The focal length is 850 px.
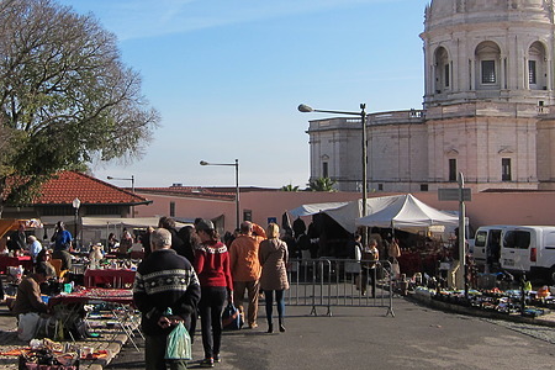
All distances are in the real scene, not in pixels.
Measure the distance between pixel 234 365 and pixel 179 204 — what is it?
43947 mm

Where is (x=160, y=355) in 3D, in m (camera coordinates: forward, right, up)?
(7.58, -1.03, -1.51)

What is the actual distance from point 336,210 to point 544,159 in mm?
46268

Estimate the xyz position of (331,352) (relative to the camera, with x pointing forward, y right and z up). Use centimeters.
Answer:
(1149, 70, -220)

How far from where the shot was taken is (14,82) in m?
34.3

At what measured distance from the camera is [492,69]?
74.4 meters

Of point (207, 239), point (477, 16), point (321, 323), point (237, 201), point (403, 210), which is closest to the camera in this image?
point (207, 239)

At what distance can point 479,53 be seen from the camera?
244 feet

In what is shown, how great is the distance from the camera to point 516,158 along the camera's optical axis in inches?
2716

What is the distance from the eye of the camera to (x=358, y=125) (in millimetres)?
76968

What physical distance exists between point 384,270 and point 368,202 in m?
9.46

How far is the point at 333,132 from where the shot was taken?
76422mm

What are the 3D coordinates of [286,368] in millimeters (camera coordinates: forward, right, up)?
(10233, 101, -2157)

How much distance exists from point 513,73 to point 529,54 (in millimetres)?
2713

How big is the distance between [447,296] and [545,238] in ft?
24.1

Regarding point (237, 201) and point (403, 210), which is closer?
point (403, 210)

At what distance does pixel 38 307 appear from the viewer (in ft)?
35.5

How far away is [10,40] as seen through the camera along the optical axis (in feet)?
113

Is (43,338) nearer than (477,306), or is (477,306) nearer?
(43,338)

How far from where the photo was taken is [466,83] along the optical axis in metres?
73.1

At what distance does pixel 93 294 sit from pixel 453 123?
60375 mm

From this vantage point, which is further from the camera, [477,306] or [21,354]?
[477,306]

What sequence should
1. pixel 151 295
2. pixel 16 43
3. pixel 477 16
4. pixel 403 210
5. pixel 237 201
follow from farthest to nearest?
pixel 477 16 → pixel 237 201 → pixel 16 43 → pixel 403 210 → pixel 151 295
